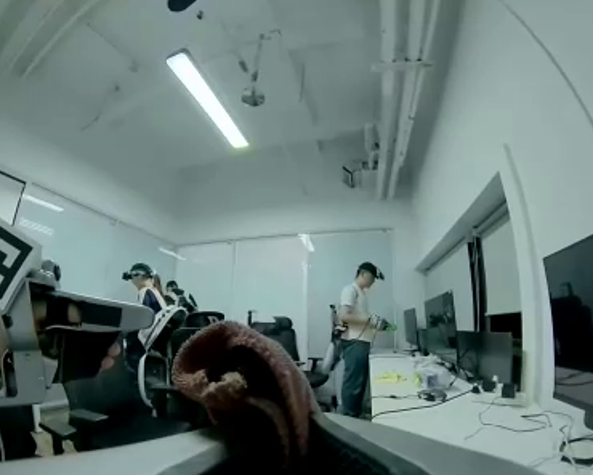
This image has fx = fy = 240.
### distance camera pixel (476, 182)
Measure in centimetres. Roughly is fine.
About 124 cm.

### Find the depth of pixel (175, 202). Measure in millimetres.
About 4180 mm.

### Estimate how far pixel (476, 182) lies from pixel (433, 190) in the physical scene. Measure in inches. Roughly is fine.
About 39 in.

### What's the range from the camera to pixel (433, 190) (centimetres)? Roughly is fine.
About 219 cm.

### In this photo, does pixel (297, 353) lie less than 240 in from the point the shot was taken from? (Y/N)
Y.

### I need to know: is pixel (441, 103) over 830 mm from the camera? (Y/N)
Y.

